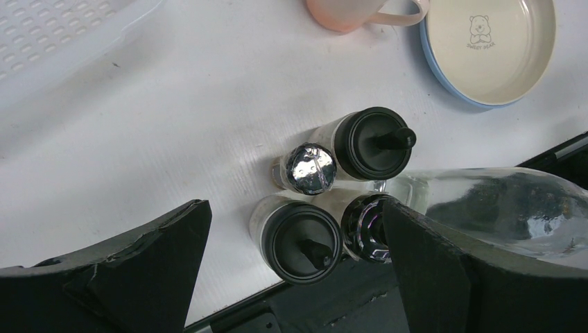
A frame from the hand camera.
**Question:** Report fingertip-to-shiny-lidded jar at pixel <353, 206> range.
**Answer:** Approximately 4.5 inches.

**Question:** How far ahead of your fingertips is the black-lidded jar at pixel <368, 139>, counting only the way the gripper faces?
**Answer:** Approximately 3.6 inches.

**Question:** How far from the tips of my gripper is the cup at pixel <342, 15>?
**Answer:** Approximately 9.8 inches.

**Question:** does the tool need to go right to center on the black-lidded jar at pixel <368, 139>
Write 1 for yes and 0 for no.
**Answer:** 1

